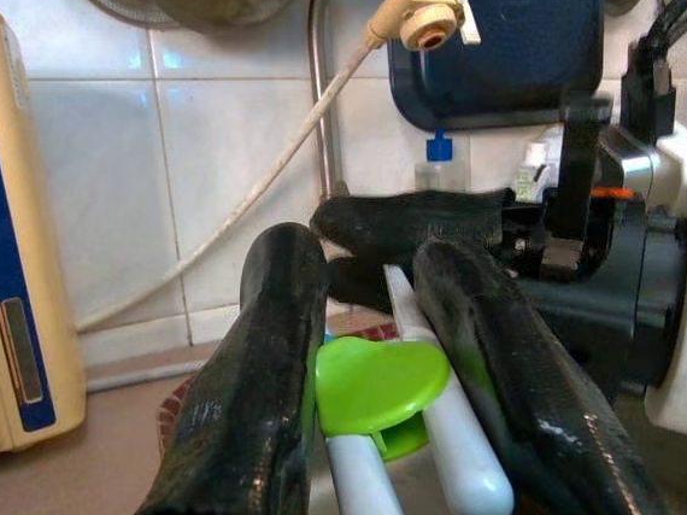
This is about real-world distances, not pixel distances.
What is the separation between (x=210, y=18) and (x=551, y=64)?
37.8 cm

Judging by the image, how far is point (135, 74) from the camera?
46.3cm

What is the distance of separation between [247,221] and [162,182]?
0.096 meters

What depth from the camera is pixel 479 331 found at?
0.072 meters

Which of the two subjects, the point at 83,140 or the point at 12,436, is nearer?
the point at 12,436

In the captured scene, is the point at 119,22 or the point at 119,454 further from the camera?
the point at 119,22

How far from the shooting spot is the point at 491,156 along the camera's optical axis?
65.9cm

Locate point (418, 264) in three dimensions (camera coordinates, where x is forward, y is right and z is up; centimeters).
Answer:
(10.4, 1.6, -0.2)

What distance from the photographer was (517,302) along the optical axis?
0.243ft

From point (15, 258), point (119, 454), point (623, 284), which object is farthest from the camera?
point (119, 454)

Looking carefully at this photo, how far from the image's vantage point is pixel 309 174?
550 millimetres

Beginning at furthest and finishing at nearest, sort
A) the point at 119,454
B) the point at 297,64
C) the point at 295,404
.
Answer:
1. the point at 297,64
2. the point at 119,454
3. the point at 295,404

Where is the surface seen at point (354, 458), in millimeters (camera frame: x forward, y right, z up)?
(70, 2, -29)

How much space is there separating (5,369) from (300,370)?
0.315 meters

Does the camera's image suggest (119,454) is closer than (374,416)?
No

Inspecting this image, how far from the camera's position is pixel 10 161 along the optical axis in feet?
0.940

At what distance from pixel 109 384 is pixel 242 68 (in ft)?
1.107

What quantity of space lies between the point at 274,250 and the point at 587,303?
7.7 cm

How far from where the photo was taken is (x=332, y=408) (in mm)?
79

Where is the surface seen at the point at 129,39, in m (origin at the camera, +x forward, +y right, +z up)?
(0.458, -0.207, 0.210)

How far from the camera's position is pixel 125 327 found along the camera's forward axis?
48.3 centimetres

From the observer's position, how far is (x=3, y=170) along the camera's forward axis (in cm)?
28.5

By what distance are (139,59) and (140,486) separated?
379mm
